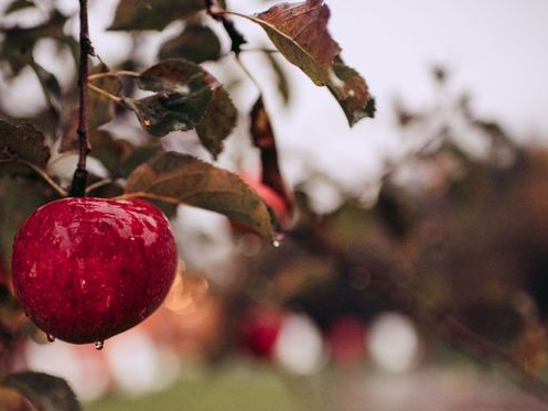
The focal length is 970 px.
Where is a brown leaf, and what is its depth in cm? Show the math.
Position in the image: (200, 188)
Opposite edges: (136, 169), (275, 220)
Apparent span = √((275 - 136)² + (220 - 169)²) = 148 px
True span ≈ 6.7 cm
Depth = focal length × true span / apparent span = 970 × 6.7 / 148 = 43.9 cm
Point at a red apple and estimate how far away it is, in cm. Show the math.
Position in the image: (93, 266)
Opposite edges: (15, 288), (174, 244)
Apparent span = √((174 - 15)² + (288 - 244)²) = 165 px
True span ≈ 7.2 cm
Depth = focal length × true span / apparent span = 970 × 7.2 / 165 = 42.3 cm
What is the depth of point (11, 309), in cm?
46.5
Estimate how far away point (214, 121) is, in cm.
44.1
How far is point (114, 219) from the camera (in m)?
0.426
